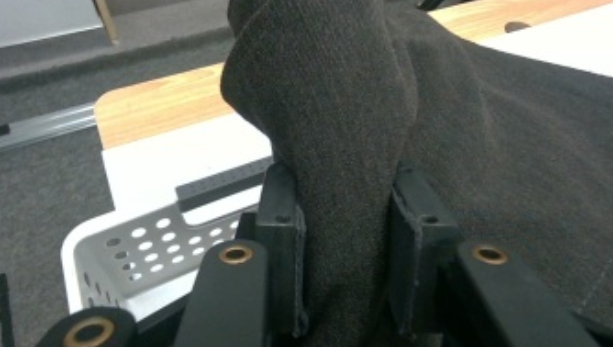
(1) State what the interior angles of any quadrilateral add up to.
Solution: The interior angles of any quadrilateral add up to 360 degrees.
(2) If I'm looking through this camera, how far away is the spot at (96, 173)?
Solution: Close to 109 centimeters.
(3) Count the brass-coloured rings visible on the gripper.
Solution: Three
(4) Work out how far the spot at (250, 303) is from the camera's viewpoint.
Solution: The depth is 6 centimeters.
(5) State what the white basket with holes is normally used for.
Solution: Holding or storing items
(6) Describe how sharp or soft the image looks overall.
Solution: The image is a little soft and grainy, but the main objects are clear enough to make out.
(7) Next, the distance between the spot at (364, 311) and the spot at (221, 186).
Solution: ~17 centimeters
